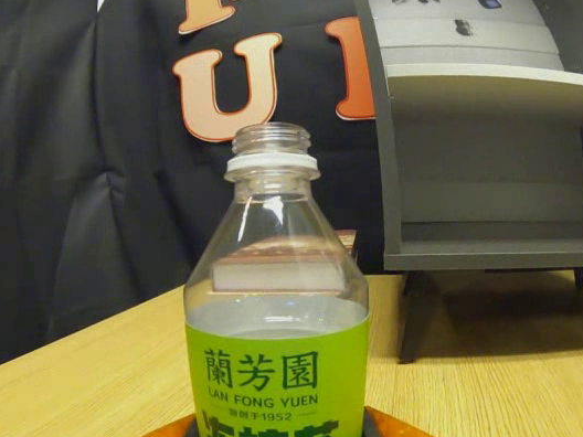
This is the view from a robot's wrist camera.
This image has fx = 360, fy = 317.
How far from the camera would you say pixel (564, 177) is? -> 18.2 in.
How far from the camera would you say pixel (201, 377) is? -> 3.8 in.
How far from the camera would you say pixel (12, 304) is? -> 23.2 in.
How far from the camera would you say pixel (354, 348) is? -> 3.9 in.
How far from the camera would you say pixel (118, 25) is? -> 34.0 in.
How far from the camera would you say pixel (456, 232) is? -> 16.6 in.
